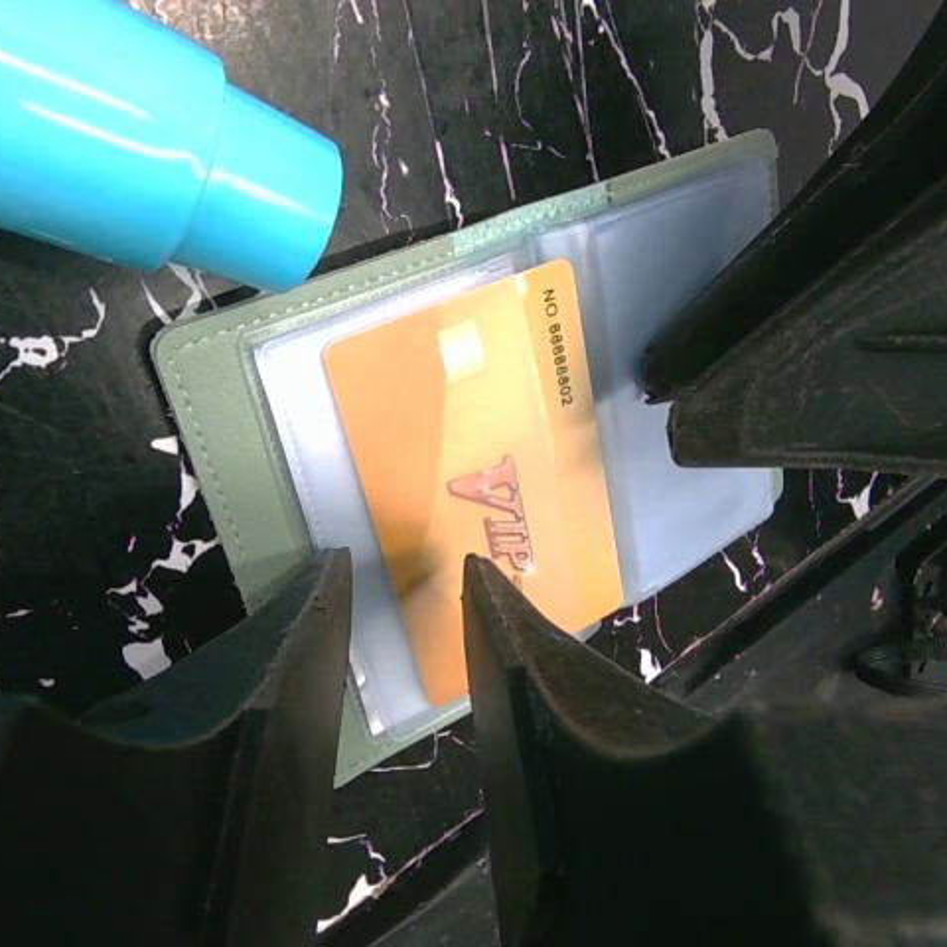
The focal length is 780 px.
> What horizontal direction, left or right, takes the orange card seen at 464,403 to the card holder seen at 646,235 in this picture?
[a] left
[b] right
[b]
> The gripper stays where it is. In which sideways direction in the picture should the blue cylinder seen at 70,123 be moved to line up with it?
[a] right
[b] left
[a]
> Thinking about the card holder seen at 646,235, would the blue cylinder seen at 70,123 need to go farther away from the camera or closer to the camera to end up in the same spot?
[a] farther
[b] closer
[a]
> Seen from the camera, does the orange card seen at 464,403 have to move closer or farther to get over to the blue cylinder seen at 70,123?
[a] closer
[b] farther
[a]
